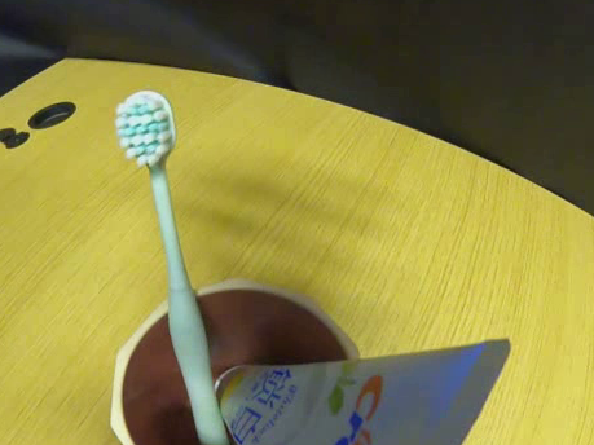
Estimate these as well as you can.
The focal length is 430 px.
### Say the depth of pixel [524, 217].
Around 33.3 centimeters.

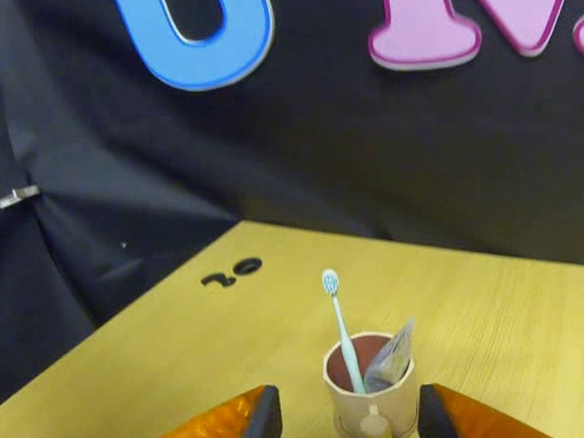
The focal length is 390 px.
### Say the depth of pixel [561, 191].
Around 39.1 centimeters.

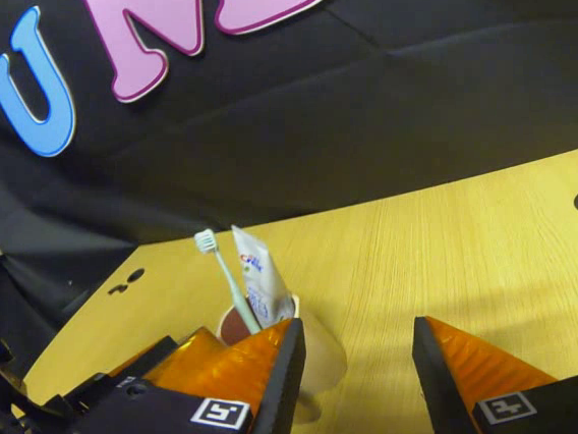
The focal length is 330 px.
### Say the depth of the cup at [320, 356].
Around 25.3 centimeters.

